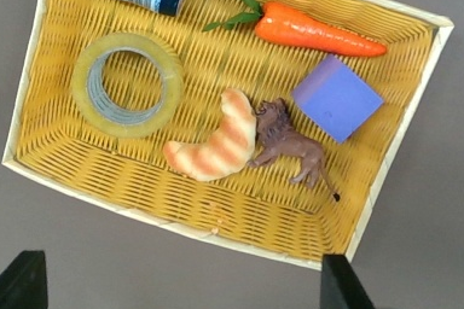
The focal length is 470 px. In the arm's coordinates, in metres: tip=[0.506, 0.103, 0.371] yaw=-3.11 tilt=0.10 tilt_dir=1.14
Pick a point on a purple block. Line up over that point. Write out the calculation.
Purple block: pixel (332, 95)
Where the gripper would land: (221, 80)
Offset right in the picture ≈ 0.112 m
Offset up in the picture ≈ -0.006 m
Picture right, in the arm's axes = (cos(yaw), sin(yaw)) = (cos(-3.11), sin(-3.11)) = (-1.000, -0.032)
Picture up, in the arm's axes = (-sin(yaw), cos(yaw)) = (0.032, -1.000)
Move = offset right × picture right + offset up × picture up = 0.112 × (-1.000, -0.032) + (-0.006) × (0.032, -1.000) = (-0.112, 0.002) m
Goal = tip + move = (0.506, 0.103) + (-0.112, 0.002) = (0.394, 0.105) m
Length of the move = √((-0.112)² + 0.002²) = 0.112 m
Lined up already (within 0.02 m)? 0.112 ≥ 0.02, so no
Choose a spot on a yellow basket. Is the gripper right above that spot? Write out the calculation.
Yellow basket: pixel (253, 213)
Where the gripper would land: (221, 80)
Offset right in the picture ≈ 0.035 m
Offset up in the picture ≈ -0.151 m
Picture right, in the arm's axes = (cos(yaw), sin(yaw)) = (cos(-3.11), sin(-3.11)) = (-1.000, -0.032)
Picture up, in the arm's axes = (-sin(yaw), cos(yaw)) = (0.032, -1.000)
Move = offset right × picture right + offset up × picture up = 0.035 × (-1.000, -0.032) + (-0.151) × (0.032, -1.000) = (-0.040, 0.150) m
Goal = tip + move = (0.506, 0.103) + (-0.040, 0.150) = (0.466, 0.253) m
Length of the move = √((-0.040)² + 0.150²) = 0.155 m
Lined up (within 0.02 m)? 0.155 ≥ 0.02, so no
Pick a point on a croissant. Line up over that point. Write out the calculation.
Croissant: pixel (209, 159)
Where the gripper would land: (221, 80)
Offset right in the picture ≈ -0.013 m
Offset up in the picture ≈ -0.082 m
Picture right, in the arm's axes = (cos(yaw), sin(yaw)) = (cos(-3.11), sin(-3.11)) = (-1.000, -0.032)
Picture up, in the arm's axes = (-sin(yaw), cos(yaw)) = (0.032, -1.000)
Move = offset right × picture right + offset up × picture up = -0.013 × (-1.000, -0.032) + (-0.082) × (0.032, -1.000) = (0.010, 0.082) m
Goal = tip + move = (0.506, 0.103) + (0.010, 0.082) = (0.516, 0.185) m
Length of the move = √(0.010² + 0.082²) = 0.083 m
Lined up already (within 0.02 m)? 0.083 ≥ 0.02, so no
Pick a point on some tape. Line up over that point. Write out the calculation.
Tape: pixel (117, 122)
Where the gripper would land: (221, 80)
Offset right in the picture ≈ -0.108 m
Offset up in the picture ≈ -0.037 m
Picture right, in the arm's axes = (cos(yaw), sin(yaw)) = (cos(-3.11), sin(-3.11)) = (-1.000, -0.032)
Picture up, in the arm's axes = (-sin(yaw), cos(yaw)) = (0.032, -1.000)
Move = offset right × picture right + offset up × picture up = -0.108 × (-1.000, -0.032) + (-0.037) × (0.032, -1.000) = (0.107, 0.040) m
Goal = tip + move = (0.506, 0.103) + (0.107, 0.040) = (0.613, 0.143) m
Length of the move = √(0.107² + 0.040²) = 0.114 m
Lined up already (within 0.02 m)? 0.114 ≥ 0.02, so no
